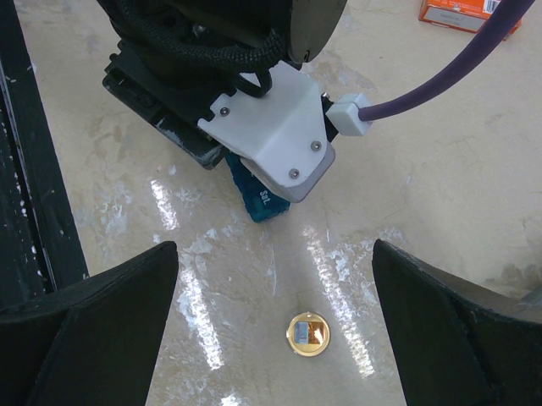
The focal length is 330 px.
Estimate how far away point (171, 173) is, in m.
0.34
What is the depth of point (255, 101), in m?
0.19
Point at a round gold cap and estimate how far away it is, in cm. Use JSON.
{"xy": [307, 334], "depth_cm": 29.2}
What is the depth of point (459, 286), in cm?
9.2
